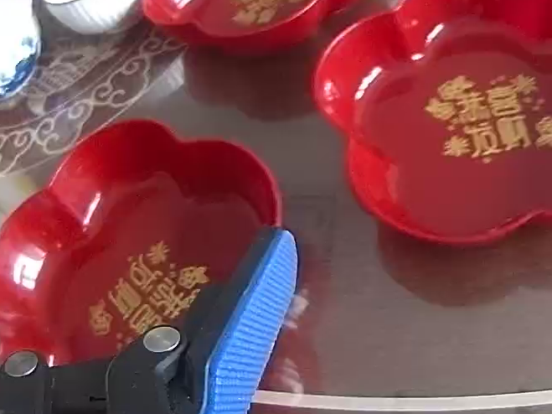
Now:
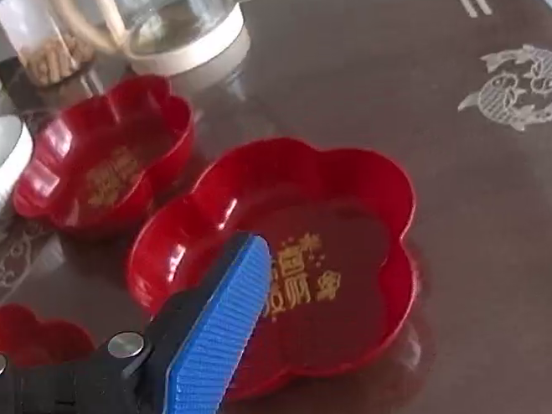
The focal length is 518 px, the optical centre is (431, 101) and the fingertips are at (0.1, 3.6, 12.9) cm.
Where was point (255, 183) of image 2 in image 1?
[465, 13]
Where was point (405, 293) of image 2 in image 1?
out of view
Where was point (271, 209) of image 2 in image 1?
[479, 45]
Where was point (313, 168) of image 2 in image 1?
[537, 6]
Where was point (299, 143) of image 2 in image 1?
out of view
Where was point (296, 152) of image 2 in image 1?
out of view
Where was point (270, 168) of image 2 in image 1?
out of view
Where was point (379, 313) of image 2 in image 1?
out of view
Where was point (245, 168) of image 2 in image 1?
out of view
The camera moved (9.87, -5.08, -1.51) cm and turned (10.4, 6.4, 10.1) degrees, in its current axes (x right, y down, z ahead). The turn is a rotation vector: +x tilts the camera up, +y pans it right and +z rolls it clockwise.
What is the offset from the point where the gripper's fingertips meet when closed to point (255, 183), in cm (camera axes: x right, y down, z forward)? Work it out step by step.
In image 1: (465, 13)
Lens distortion: small
Corrected for the turn = (465, 13) rotated by (-10.4, -6.4, -10.1) degrees = (400, 108)
Parallax in x = 400 - 255 = 145 px
Pixels from centre = 400 - 431 = -31 px
Depth = (focal length · move right - pixels from centre · move ahead) / parallax = (518 · 9.87 - (-31) · (-1.51)) / 145 = (5112.66 - 46.81) / 145 = 5065.85 / 145 = 34.9 cm
Right of the camera ≈ -12.5 cm
Down from the camera ≈ 5.8 cm
Offset = (right, down, depth) - fingertips = (-12.5, 5.8, 34.9) - (0.1, 3.6, 12.9) = (-12.6, 2.2, 22.0) cm
Would the fingertips close on that exact spot? no
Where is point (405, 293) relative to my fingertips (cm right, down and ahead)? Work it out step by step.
In image 1: out of view, so can't triangulate
Depth ≈ 25.1 cm
Right of the camera ≈ -1.3 cm
Down from the camera ≈ 9.8 cm
Offset = (right, down, depth) - fingertips = (-1.3, 9.8, 25.1) - (0.1, 3.6, 12.9) = (-1.4, 6.2, 12.2) cm
Would the fingertips close on that exact spot? no
